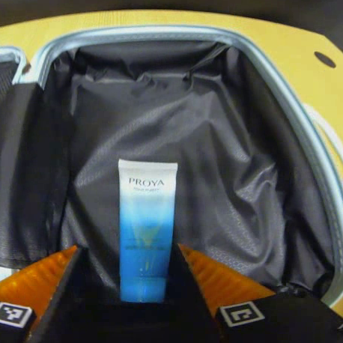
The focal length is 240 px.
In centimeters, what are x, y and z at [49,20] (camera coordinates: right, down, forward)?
(-20.1, -29.5, 29.0)

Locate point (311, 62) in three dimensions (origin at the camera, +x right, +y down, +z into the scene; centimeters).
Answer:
(27.7, -21.8, 34.8)

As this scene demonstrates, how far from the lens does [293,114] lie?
0.565 ft

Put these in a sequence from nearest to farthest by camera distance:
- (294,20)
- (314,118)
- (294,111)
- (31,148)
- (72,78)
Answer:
1. (31,148)
2. (294,111)
3. (72,78)
4. (314,118)
5. (294,20)

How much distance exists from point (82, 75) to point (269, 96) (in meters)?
0.19

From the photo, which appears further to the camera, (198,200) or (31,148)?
(198,200)

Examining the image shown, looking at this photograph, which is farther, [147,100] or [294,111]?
[147,100]

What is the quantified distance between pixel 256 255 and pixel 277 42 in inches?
16.16

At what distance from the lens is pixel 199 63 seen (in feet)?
0.79

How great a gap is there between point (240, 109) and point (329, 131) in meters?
0.16

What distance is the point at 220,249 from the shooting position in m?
0.18

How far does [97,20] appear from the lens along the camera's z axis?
0.30m

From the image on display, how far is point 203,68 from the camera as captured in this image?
0.24 metres

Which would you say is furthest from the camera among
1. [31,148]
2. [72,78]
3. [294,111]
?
[72,78]

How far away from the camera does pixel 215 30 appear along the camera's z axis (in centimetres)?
20.8

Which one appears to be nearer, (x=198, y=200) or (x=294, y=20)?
(x=198, y=200)

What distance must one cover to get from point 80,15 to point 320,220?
0.46 meters

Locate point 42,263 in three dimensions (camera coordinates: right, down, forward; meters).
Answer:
(-0.066, 0.059, 0.106)

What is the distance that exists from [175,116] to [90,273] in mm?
170

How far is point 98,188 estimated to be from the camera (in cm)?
18.1

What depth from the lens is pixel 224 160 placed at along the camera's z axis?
0.693 feet

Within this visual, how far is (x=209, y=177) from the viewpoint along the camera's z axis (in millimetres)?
203

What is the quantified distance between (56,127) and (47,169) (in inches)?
1.70
